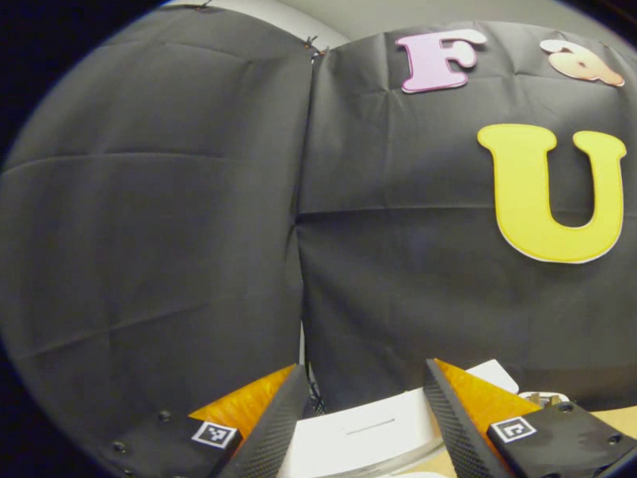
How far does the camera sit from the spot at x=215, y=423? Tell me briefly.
Close to 7.2 cm.
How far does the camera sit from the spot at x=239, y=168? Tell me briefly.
Close to 65.1 cm.
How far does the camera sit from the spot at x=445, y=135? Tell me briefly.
Close to 50.4 cm.
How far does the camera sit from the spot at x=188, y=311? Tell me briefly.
Close to 53.4 cm.
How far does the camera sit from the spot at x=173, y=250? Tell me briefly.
Close to 52.3 cm.
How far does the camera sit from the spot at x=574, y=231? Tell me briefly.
Close to 30.3 cm.
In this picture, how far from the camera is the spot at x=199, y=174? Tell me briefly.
That's 56.9 cm.
